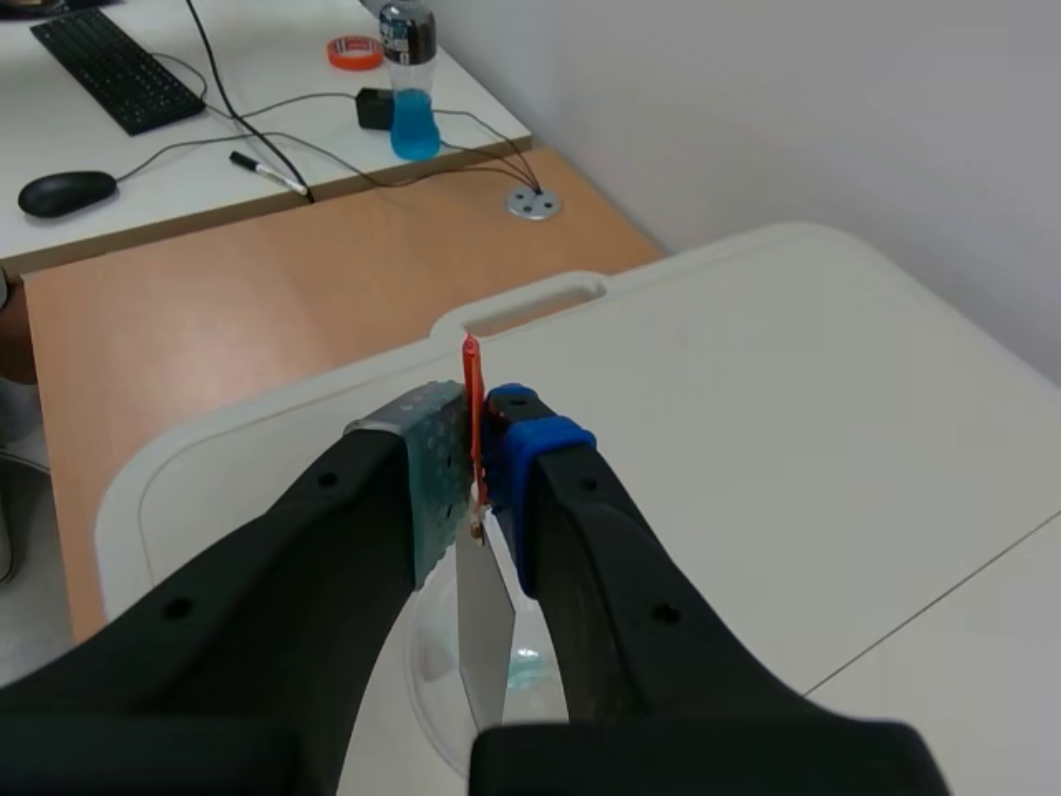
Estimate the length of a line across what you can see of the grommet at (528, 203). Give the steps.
Real span ≈ 7.3 cm
Edge pixels: (506, 203), (559, 203)
Apparent span = 559 − 506 = 53 px
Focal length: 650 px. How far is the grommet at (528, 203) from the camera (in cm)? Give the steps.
Depth = focal length × real span ÷ apparent span = 650 × 7.3 ÷ 53 = 89.5 cm
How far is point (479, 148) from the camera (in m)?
0.945
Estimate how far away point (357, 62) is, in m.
1.070
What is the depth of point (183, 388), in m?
0.646
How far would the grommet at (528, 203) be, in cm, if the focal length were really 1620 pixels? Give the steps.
Depth = focal length × real span ÷ apparent span = 1620 × 7.3 ÷ 53 = 223.1 cm
